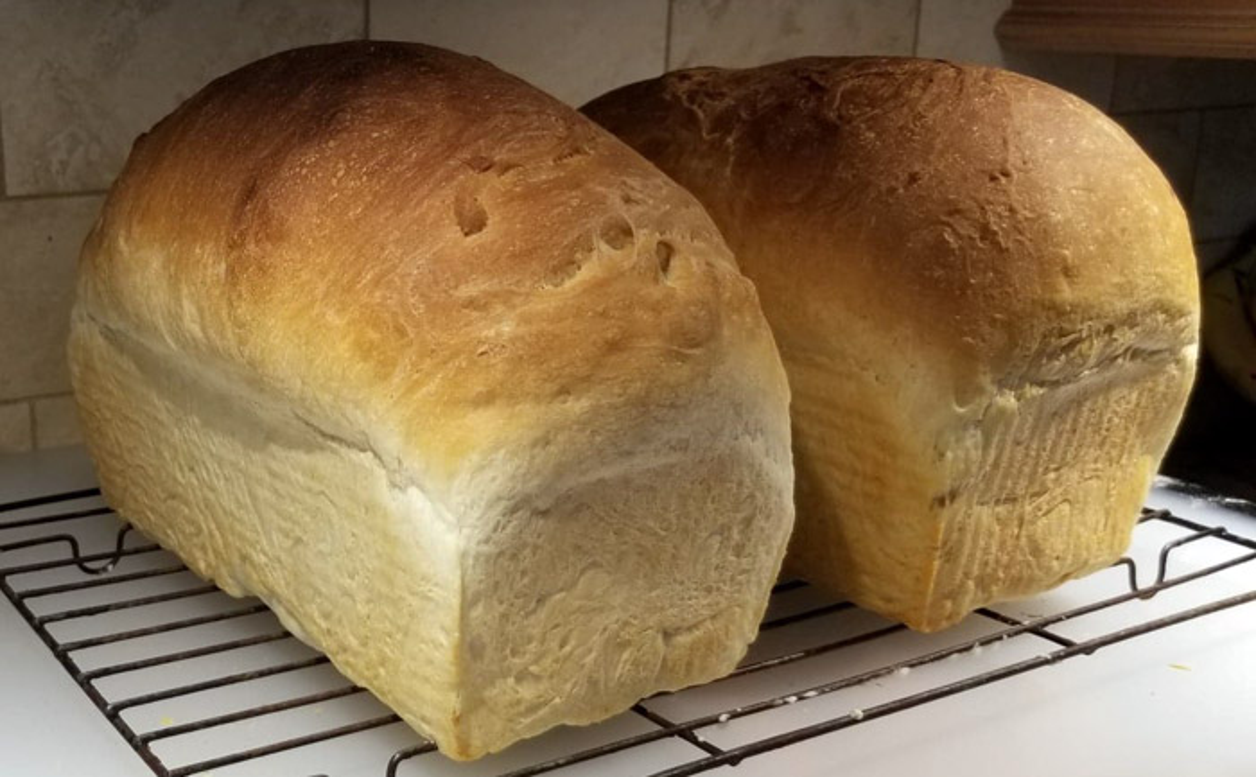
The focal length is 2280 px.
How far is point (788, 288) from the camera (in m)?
0.67
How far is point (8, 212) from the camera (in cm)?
75.4
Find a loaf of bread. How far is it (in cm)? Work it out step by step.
Position in the image: (436, 388)
Edge pixels: (135, 146), (749, 636)
Size in the image = √((749 − 135)² + (636 − 146)²) = 786 px
Physical size ≈ 21.0 cm
Depth = focal length × physical size / size in the image = 2280 × 21.0 / 786 = 60.9 cm
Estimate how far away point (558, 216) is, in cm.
60.2
